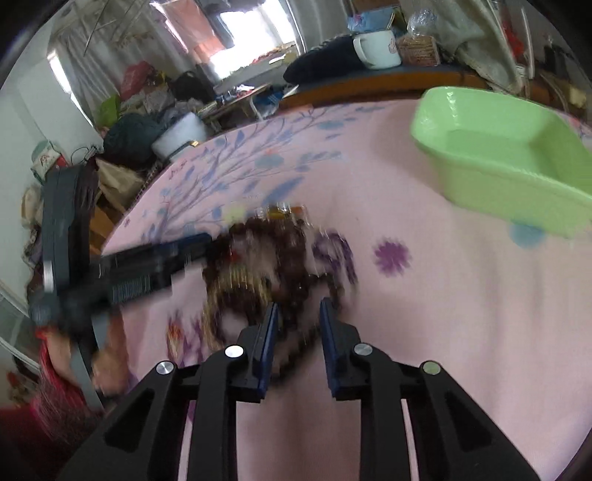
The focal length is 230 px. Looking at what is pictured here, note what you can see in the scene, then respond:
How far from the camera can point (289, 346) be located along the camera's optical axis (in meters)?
0.131

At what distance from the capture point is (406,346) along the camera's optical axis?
10.3 cm

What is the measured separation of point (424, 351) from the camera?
0.318ft

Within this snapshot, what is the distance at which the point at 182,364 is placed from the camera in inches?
6.08

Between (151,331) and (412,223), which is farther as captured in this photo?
(151,331)

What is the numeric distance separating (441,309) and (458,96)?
8.85 inches

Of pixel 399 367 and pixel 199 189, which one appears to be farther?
pixel 199 189

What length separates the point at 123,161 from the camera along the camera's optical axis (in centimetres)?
118.0

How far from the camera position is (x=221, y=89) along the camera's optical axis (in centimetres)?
161.0

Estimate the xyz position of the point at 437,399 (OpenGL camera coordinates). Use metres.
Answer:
(0.042, -0.044, -0.047)

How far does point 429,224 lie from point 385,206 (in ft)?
0.128

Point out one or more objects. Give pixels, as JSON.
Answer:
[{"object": "green basket", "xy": [511, 159]}, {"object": "dark bead strand", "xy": [292, 326]}]

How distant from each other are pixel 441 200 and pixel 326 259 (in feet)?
0.333

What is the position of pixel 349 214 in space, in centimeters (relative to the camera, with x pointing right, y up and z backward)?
(4.2, 3.0, -17.6)

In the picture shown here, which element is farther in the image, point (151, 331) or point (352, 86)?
point (352, 86)

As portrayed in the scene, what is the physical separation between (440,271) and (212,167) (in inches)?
16.27

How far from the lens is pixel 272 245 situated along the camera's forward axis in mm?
174

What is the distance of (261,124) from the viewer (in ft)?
1.389
